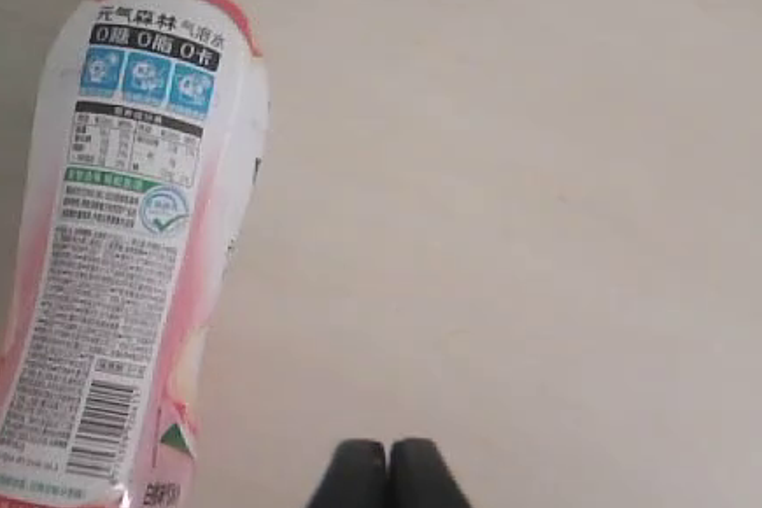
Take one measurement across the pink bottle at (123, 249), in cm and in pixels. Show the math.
Physical size ≈ 5.7 cm
Edges: (21, 227), (223, 272)
Apparent size = √((223 − 21)² + (272 − 227)²) = 207 px
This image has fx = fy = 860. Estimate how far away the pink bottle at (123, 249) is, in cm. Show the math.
Distance from the camera = focal length × physical size ÷ apparent size = 860 × 5.7 ÷ 207 = 23.7 cm
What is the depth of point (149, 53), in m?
0.24
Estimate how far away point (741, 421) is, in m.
0.33
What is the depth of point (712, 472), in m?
0.33
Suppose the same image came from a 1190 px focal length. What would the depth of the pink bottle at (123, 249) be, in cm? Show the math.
Distance from the camera = focal length × physical size ÷ apparent size = 1190 × 5.7 ÷ 207 = 32.8 cm
